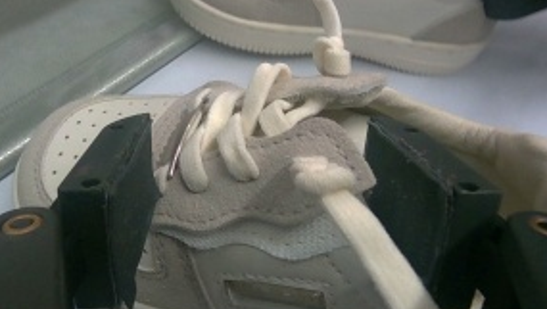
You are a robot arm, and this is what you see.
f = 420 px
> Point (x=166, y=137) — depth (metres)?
0.105 meters
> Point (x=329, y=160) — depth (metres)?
0.090 meters
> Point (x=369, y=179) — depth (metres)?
0.090 meters
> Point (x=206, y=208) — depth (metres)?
0.099 meters
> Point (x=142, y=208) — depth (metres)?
0.087 meters
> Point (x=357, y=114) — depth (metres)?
0.128 meters
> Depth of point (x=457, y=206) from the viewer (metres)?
0.076 meters
